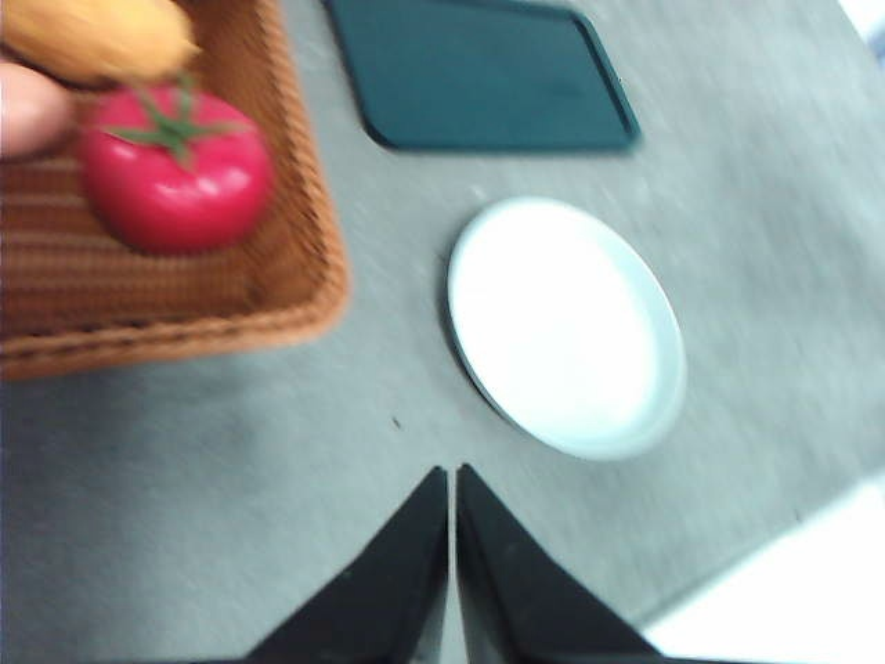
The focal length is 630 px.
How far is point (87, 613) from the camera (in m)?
0.259
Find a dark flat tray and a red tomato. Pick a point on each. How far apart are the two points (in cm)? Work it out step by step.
Dark flat tray: at (484, 72), depth ≈ 50.4 cm
Red tomato: at (173, 184), depth ≈ 26.9 cm
Gap across the image ≈ 20.5 cm
Depth gap = 50.4 - 26.9 = 23.5 cm
Total distance = √(gap across the image² + depth gap²) = √(20.5² + 23.5²) = 31.2 cm
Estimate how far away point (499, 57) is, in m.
0.521
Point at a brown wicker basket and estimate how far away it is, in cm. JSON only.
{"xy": [297, 235], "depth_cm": 31.8}
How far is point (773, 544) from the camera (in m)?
0.449
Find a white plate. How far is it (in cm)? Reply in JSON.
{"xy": [567, 325], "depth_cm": 43.6}
